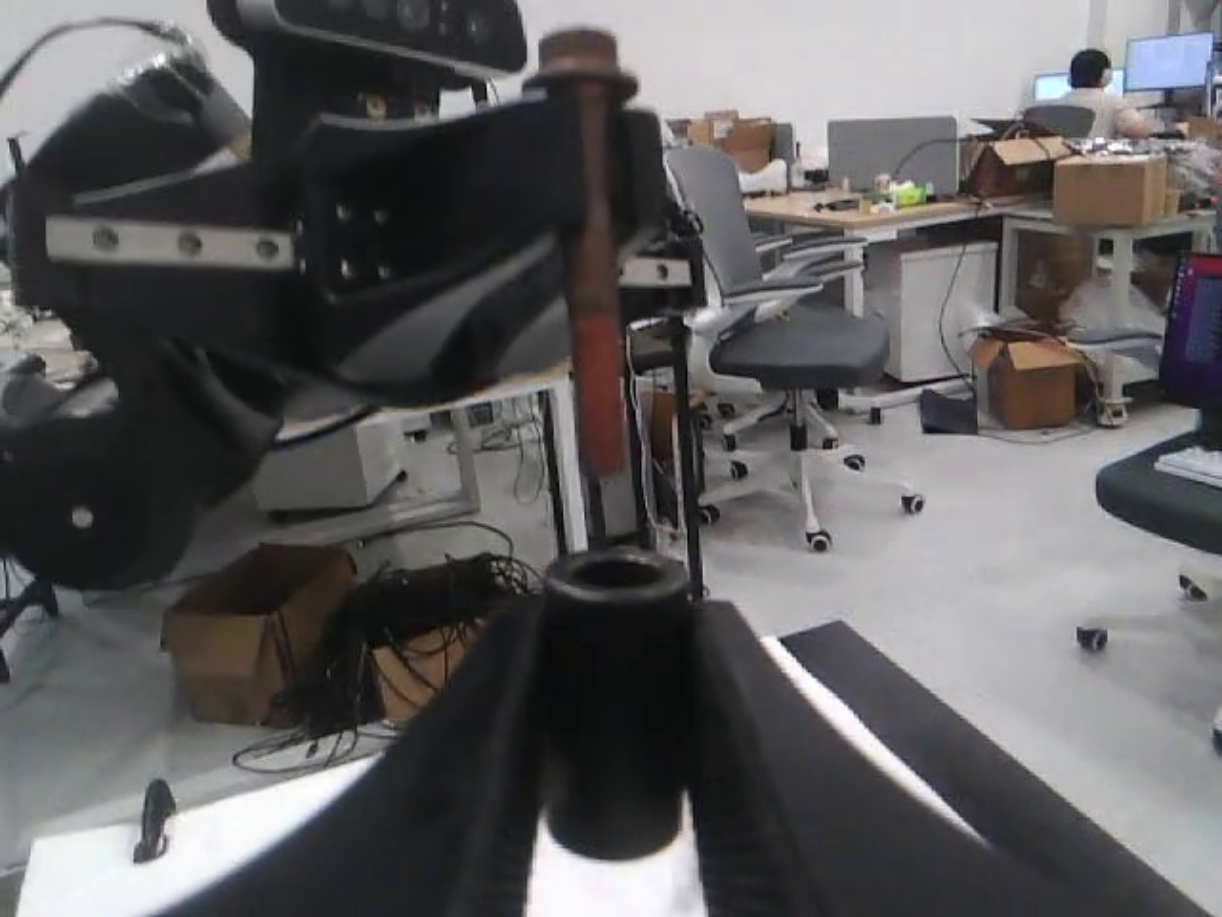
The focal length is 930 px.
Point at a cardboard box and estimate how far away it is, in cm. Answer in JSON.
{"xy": [243, 631], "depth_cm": 201.2}
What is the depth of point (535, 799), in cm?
10.7
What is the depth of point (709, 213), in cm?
263.1
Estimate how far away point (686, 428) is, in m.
2.355
